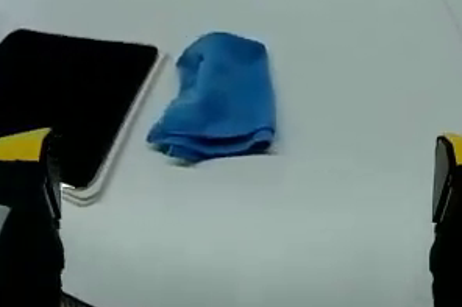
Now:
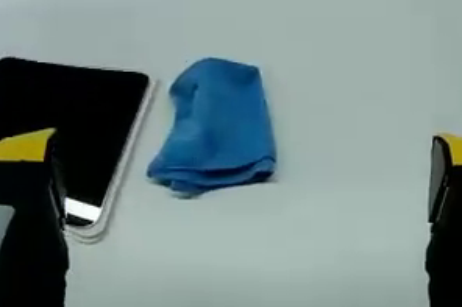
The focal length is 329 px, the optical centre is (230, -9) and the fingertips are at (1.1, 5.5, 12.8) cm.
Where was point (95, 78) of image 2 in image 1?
[106, 50]
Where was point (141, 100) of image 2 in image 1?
[148, 71]
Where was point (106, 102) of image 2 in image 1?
[114, 72]
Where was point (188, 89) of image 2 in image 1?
[194, 61]
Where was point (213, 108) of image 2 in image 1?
[217, 78]
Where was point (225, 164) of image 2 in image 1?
[225, 132]
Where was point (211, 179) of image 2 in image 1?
[210, 147]
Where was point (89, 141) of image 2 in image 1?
[92, 109]
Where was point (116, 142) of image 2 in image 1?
[119, 110]
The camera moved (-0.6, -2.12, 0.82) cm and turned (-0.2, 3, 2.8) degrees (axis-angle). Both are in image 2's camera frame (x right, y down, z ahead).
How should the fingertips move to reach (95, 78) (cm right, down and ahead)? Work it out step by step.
Same point in image 1: (106, 50)
Lens distortion: too large to triangulate
Estimated depth ≈ 29.4 cm
Right of the camera ≈ -13.2 cm
Down from the camera ≈ 8.6 cm
Offset = (right, down, depth) − fingertips = (-13.2, 8.6, 29.4) − (1.1, 5.5, 12.8) = (-14.3, 3.1, 16.6) cm
Would the fingertips close on that exact spot? no
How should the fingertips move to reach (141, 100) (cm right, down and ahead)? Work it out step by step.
Same point in image 1: (148, 71)
Lens distortion: too large to triangulate
Estimated depth ≈ 26.7 cm
Right of the camera ≈ -7.8 cm
Down from the camera ≈ 9.5 cm
Offset = (right, down, depth) − fingertips = (-7.8, 9.5, 26.7) − (1.1, 5.5, 12.8) = (-8.9, 4.0, 13.9) cm
Would the fingertips close on that exact spot? no
